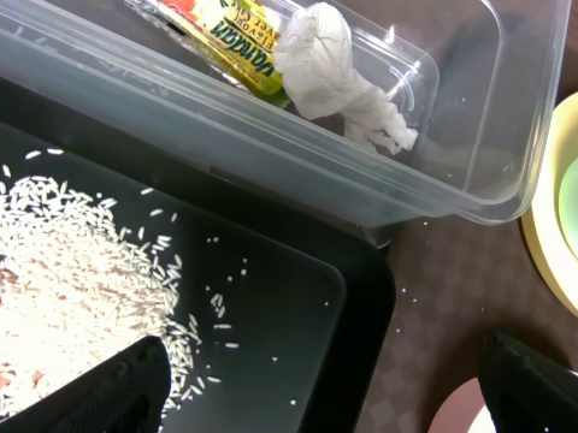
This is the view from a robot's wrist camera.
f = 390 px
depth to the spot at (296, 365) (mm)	203
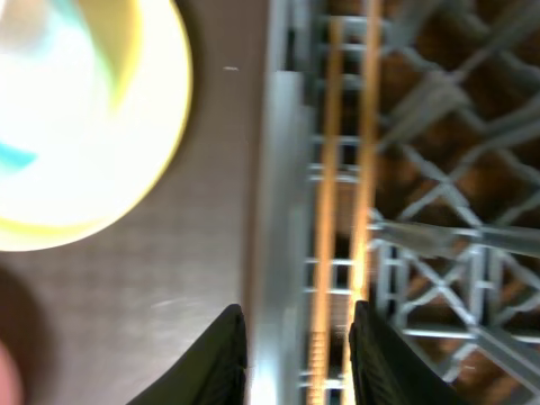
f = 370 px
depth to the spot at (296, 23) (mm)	130
